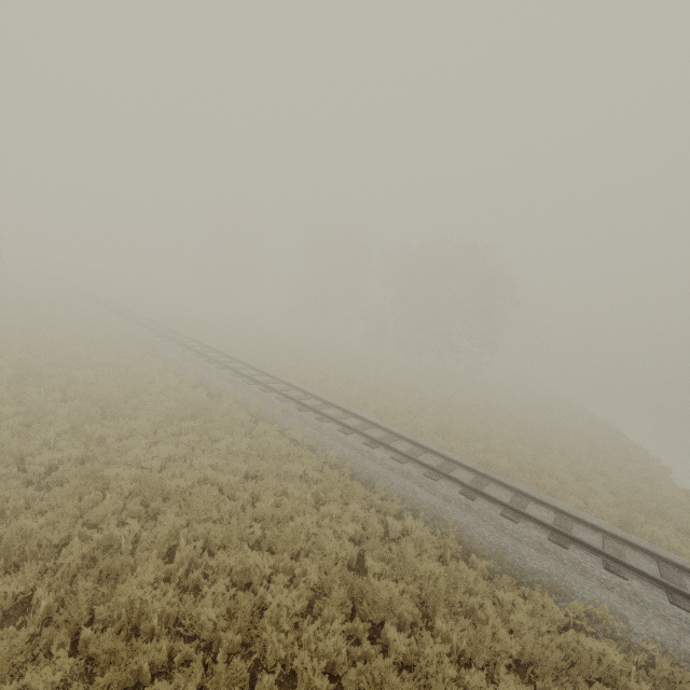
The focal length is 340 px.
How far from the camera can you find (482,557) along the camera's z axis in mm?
8406

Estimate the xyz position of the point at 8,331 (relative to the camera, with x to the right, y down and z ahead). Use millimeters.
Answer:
(-16617, -665, 17016)

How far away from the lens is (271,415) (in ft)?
45.5

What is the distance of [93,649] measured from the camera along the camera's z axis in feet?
14.1

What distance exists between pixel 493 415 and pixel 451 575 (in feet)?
58.7

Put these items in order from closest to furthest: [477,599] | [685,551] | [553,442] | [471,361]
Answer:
[477,599], [685,551], [553,442], [471,361]

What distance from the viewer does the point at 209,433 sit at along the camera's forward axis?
11219 millimetres

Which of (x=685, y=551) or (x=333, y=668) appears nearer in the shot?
(x=333, y=668)

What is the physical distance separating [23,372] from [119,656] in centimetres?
1182

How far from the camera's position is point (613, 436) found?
26.2 metres

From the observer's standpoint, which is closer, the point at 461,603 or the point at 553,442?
the point at 461,603

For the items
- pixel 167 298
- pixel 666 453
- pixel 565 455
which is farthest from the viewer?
pixel 167 298

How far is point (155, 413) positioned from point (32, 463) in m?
3.99

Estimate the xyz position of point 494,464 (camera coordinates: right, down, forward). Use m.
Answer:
(6.01, 4.79, 13.88)

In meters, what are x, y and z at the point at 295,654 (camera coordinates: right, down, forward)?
(-0.70, 4.40, 4.90)

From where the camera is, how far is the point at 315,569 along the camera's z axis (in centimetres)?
684

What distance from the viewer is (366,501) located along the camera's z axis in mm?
9578

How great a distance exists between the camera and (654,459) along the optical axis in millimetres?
22781

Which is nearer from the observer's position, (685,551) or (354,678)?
(354,678)

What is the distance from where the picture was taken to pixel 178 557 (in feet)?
20.6
